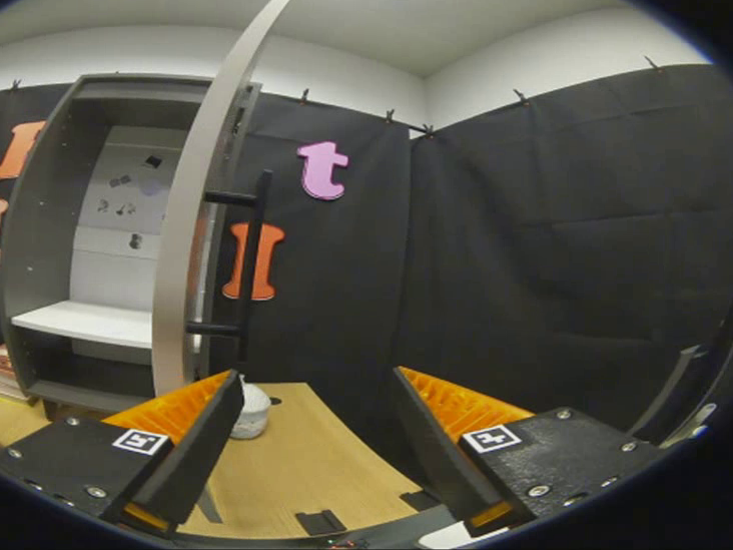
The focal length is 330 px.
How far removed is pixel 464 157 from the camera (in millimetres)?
1169

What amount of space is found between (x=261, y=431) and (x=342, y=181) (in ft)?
3.276

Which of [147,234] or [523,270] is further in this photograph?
[523,270]

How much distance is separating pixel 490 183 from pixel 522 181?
13.7cm

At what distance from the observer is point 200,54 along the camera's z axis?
1.205 m

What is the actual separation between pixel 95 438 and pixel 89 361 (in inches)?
35.90

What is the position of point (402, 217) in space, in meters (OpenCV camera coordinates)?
(0.150, -0.262, 1.282)

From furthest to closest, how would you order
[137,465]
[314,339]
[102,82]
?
1. [314,339]
2. [102,82]
3. [137,465]

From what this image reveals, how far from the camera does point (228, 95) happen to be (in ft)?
0.445

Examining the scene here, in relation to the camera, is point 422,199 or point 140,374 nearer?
point 140,374

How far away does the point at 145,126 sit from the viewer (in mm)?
609

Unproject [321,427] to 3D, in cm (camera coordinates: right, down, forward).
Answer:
(-8.9, 40.7, 66.4)

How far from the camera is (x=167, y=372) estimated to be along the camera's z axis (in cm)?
13.2

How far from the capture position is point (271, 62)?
1695mm

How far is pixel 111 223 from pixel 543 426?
90.1 cm

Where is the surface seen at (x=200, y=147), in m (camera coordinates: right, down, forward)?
(-0.080, -0.071, 0.130)

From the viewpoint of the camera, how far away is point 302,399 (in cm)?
80.8

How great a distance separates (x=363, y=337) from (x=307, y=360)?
0.236 m

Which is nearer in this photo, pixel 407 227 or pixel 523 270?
pixel 523 270

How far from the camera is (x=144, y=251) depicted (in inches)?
26.15

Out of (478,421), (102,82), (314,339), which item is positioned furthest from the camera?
(314,339)

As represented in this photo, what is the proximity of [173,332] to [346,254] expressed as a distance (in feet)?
3.436

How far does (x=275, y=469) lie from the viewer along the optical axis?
46.2 cm
